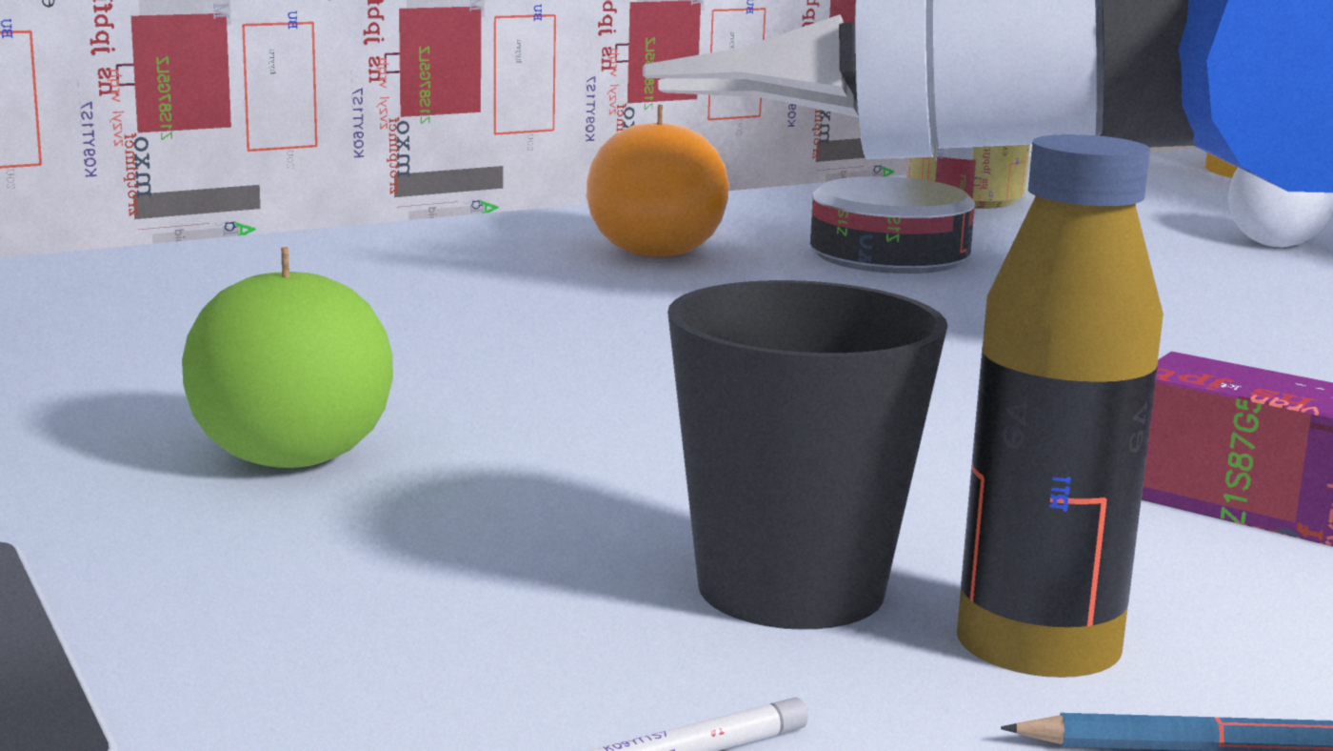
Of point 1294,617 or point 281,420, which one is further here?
point 281,420

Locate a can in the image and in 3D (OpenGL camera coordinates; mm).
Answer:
[891,224], at (114, 76, -895)

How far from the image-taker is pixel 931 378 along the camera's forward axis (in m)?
0.494

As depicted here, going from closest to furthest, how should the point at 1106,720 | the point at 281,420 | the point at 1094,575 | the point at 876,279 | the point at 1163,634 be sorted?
1. the point at 1106,720
2. the point at 1094,575
3. the point at 1163,634
4. the point at 281,420
5. the point at 876,279

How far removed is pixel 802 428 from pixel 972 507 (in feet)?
0.176

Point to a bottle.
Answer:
[1063,417]

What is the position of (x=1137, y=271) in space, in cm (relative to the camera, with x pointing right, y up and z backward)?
(12.1, 2.7, -45.7)

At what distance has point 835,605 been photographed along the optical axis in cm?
50.3

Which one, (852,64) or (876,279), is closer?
(852,64)

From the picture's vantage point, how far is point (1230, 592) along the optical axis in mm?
539

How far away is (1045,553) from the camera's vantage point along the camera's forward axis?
1.546 feet

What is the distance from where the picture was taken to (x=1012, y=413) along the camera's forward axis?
466 mm

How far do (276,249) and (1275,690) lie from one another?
23.15 inches

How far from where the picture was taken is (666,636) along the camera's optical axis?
1.634 ft

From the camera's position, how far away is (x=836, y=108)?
783 mm

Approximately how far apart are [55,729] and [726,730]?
0.527 feet

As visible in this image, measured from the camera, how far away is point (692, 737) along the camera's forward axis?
43.0 centimetres

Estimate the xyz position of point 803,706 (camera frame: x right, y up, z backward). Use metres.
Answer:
(0.034, -0.083, -0.446)

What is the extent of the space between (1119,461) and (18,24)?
33.02 inches
